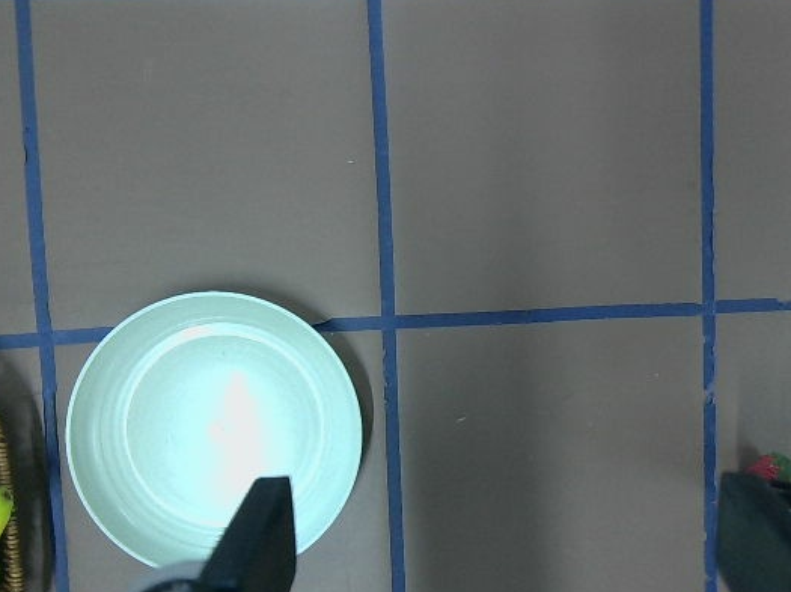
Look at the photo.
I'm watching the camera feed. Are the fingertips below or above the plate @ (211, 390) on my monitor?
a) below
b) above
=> a) below
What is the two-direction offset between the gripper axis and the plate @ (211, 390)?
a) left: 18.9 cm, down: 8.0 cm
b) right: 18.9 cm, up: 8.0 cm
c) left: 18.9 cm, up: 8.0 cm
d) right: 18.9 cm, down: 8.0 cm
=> a) left: 18.9 cm, down: 8.0 cm
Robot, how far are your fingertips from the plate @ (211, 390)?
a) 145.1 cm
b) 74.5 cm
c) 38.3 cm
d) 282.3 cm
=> c) 38.3 cm
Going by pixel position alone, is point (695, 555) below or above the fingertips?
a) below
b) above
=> a) below
